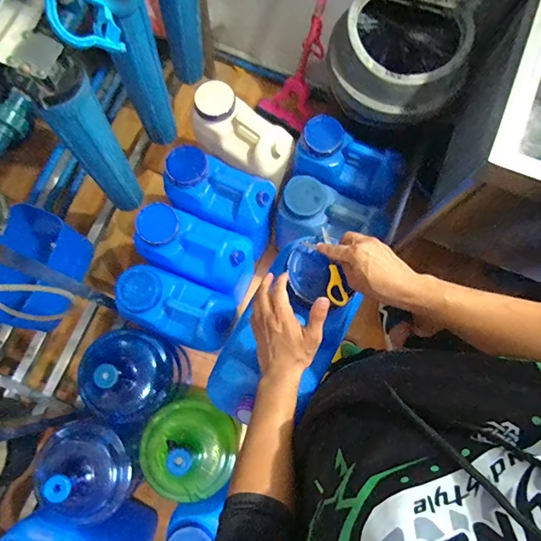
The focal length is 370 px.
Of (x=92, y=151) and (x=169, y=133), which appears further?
(x=169, y=133)

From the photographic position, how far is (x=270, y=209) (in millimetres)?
1115

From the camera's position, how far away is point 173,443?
0.867 m

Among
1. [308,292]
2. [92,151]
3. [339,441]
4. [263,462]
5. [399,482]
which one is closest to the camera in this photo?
[399,482]

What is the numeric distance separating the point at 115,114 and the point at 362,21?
95.2 cm

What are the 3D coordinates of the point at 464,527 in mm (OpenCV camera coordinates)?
(105, 139, 194)

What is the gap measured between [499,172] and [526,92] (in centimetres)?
13.2

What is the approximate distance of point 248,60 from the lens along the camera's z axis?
62.31 inches

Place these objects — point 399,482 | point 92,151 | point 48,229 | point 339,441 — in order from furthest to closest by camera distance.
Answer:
point 48,229
point 92,151
point 339,441
point 399,482

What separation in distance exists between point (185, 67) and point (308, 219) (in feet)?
2.109

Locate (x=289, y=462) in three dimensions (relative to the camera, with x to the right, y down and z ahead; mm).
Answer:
(20, 214, 402)

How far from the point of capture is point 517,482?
0.201 m

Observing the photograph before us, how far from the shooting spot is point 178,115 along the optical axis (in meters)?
1.521

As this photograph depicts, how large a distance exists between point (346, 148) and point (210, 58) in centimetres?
77.8

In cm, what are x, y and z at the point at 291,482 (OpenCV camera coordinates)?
(2.2, 22.8, 38.4)

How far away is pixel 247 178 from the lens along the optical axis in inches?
43.47

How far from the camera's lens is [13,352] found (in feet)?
4.162

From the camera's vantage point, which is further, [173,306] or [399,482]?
[173,306]

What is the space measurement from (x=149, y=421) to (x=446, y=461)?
3.004 feet

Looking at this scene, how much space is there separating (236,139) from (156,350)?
656 mm

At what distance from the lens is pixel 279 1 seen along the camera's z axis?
1359 mm

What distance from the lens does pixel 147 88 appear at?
1001 millimetres

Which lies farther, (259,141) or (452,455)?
(259,141)
